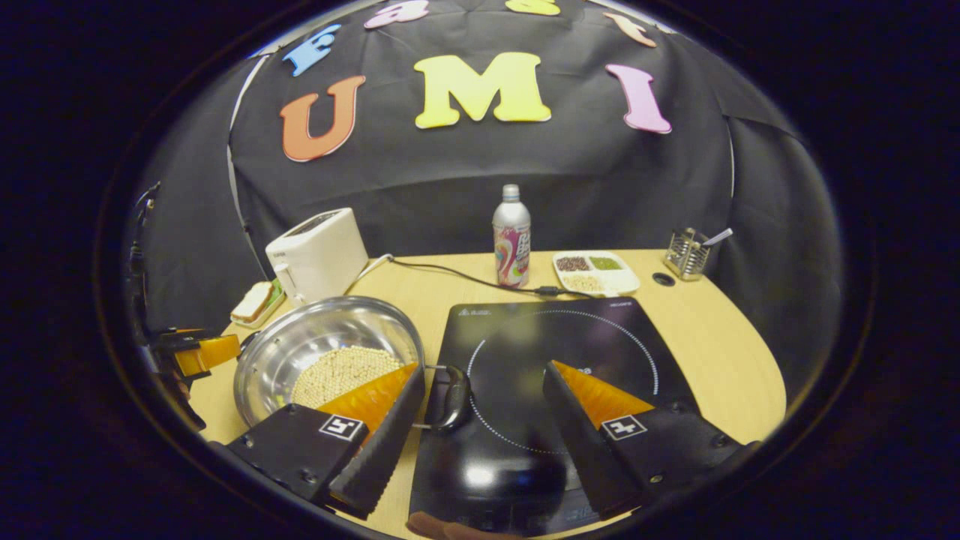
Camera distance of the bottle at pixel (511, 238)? It's 396 millimetres away.
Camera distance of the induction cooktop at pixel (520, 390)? It's 206 millimetres away.
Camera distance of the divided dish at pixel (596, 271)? It's 449 millimetres away.
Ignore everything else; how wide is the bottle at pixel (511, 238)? 64 millimetres, roughly.
